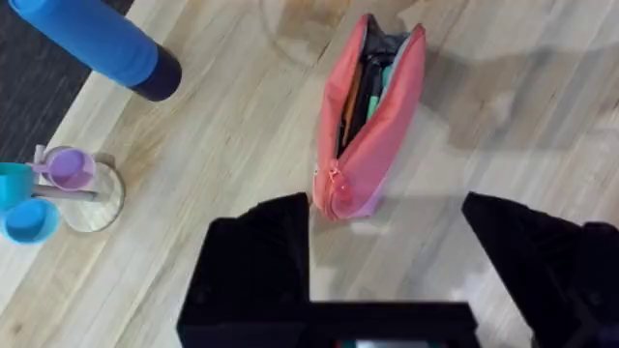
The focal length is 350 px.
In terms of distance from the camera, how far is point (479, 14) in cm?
43.7

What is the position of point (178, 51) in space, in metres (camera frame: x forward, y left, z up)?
(0.517, 0.188, 0.185)

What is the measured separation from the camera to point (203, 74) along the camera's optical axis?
503 millimetres

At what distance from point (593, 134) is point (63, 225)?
694 mm

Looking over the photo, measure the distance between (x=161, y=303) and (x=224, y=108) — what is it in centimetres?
27.4

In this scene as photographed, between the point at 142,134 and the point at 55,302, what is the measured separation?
26.6 centimetres

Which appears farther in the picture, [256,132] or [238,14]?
[238,14]

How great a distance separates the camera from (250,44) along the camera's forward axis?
49.5 cm

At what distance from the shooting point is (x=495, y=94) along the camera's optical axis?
0.42 meters

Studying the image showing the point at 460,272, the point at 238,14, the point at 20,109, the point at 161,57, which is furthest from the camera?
the point at 20,109

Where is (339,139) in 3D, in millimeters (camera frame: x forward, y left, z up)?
(371, -35, 40)

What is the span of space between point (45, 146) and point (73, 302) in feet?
4.44

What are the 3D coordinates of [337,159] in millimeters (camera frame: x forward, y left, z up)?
(354, -30, 19)

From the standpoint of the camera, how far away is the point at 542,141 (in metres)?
0.40

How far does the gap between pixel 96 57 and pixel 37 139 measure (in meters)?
1.49

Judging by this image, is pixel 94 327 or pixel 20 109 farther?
pixel 20 109

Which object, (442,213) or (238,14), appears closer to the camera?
(442,213)

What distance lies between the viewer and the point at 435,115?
0.43 metres

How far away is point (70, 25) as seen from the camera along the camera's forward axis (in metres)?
0.35

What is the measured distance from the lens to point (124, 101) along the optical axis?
522 mm

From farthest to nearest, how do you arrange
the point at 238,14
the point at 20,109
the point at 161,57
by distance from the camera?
the point at 20,109
the point at 238,14
the point at 161,57

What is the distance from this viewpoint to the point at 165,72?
478 mm

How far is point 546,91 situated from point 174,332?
54.3 cm
